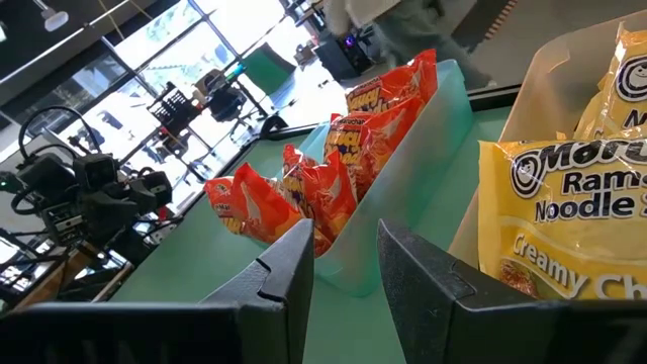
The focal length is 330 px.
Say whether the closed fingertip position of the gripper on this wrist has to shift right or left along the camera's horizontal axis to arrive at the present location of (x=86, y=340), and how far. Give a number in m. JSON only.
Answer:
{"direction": "left", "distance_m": 0.035}

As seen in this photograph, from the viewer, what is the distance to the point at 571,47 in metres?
0.251

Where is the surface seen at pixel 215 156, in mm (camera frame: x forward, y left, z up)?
(3283, 1057, 254)

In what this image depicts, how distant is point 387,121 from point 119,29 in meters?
3.691

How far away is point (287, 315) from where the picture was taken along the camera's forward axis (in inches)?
2.31

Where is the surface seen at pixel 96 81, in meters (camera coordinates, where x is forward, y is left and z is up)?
(3.103, 2.143, 0.954)

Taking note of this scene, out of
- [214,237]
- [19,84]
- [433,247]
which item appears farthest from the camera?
[19,84]

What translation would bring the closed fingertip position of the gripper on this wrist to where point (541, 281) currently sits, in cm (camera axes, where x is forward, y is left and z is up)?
(2.2, -7.8, -2.2)

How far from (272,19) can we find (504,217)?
3856mm

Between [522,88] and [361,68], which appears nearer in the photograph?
[522,88]

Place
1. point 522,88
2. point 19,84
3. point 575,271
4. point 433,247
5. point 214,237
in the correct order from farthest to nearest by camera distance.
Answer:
1. point 19,84
2. point 214,237
3. point 522,88
4. point 575,271
5. point 433,247

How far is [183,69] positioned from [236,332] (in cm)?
374.5

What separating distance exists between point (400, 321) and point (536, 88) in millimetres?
239

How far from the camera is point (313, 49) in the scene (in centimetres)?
352.2

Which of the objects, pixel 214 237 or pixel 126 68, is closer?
pixel 214 237

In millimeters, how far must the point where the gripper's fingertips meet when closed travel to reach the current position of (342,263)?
157

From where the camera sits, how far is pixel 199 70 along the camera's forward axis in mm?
3369

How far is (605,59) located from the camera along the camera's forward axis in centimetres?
24.3

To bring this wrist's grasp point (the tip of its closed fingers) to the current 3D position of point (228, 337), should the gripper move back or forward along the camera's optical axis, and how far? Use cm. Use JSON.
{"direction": "back", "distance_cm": 7.5}

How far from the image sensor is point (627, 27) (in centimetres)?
21.2

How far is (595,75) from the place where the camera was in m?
0.253

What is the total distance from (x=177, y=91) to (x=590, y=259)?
138.08 inches

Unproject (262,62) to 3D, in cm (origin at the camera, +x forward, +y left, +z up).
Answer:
(339.4, 61.5, 123.3)

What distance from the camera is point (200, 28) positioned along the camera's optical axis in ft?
10.909

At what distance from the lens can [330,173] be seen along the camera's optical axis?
0.301 m

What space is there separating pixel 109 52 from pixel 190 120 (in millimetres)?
1001

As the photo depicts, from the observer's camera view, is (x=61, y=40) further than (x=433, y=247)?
Yes
